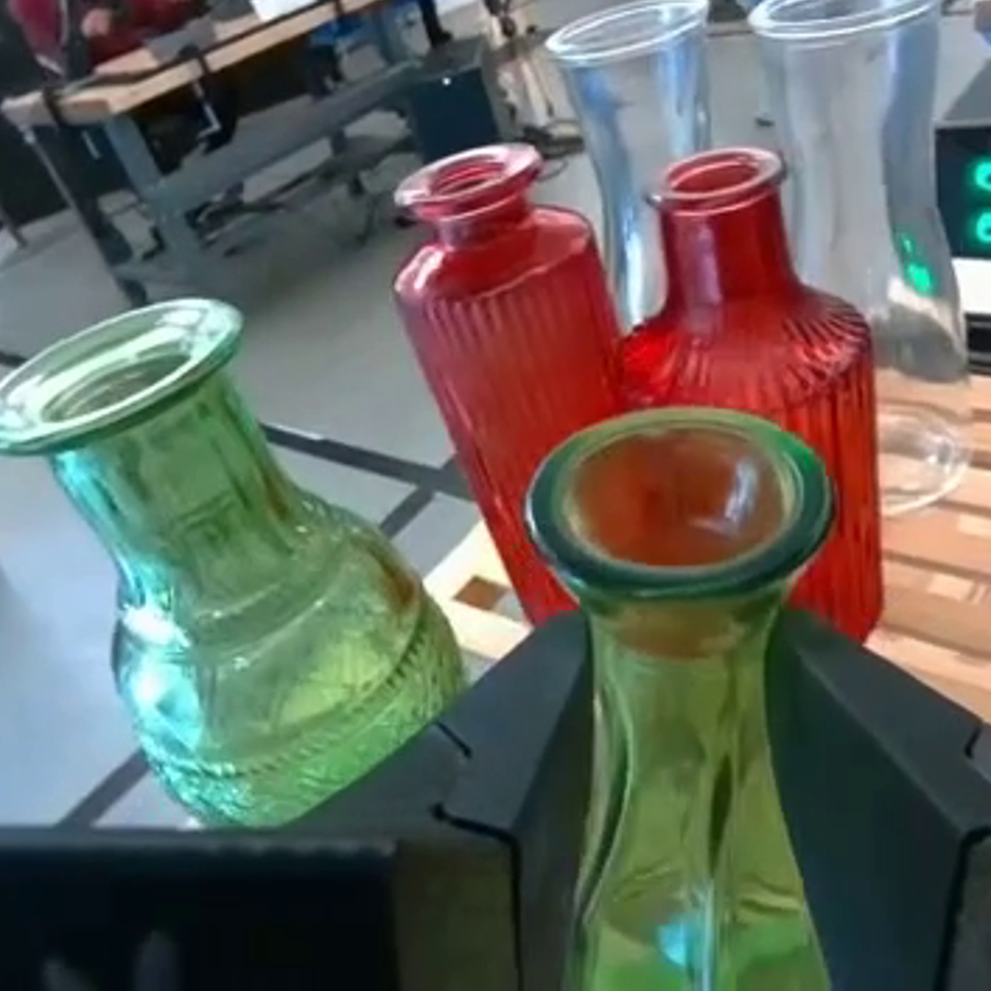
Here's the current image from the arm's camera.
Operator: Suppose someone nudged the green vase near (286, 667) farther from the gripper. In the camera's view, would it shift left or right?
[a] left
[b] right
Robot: a
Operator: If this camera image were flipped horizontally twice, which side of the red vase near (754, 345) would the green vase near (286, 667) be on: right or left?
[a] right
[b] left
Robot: b
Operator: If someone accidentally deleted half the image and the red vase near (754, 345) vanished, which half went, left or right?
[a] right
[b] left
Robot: a
